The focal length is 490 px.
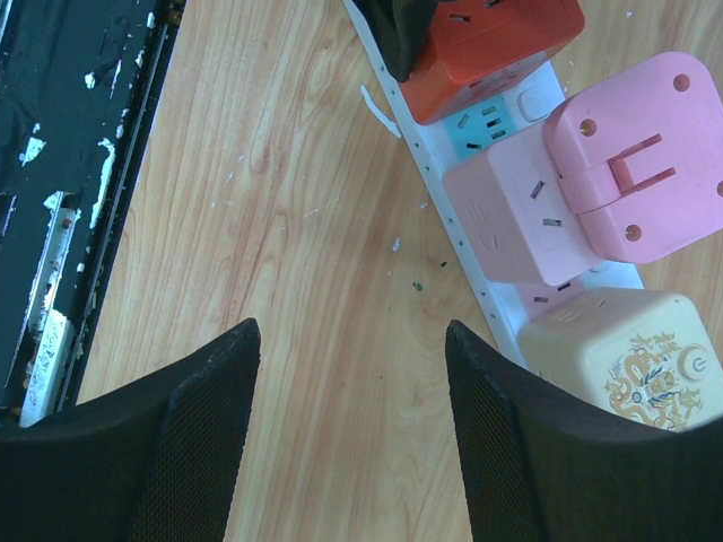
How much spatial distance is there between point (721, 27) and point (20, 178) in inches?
15.77

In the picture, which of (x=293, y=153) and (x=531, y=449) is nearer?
(x=531, y=449)

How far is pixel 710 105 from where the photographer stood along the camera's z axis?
0.534 feet

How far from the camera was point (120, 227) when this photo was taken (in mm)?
246

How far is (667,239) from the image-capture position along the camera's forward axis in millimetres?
166

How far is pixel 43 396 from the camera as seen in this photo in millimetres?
244

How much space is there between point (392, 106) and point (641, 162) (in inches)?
5.11

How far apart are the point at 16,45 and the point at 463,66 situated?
0.216 m

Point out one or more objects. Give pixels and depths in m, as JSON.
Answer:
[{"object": "black base rail", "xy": [10, 169], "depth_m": 0.238}]

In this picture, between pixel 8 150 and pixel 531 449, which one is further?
pixel 8 150

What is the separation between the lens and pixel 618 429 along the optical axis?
0.222ft

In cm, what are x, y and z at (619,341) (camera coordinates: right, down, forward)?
(10.0, 2.7, 18.5)

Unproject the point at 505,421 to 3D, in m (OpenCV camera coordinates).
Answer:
(0.024, 0.025, 0.080)

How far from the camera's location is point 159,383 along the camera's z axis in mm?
95

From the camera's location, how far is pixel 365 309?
262 mm

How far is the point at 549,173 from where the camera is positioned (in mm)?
179

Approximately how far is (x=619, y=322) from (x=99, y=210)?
245 millimetres

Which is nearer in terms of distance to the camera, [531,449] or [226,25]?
[531,449]
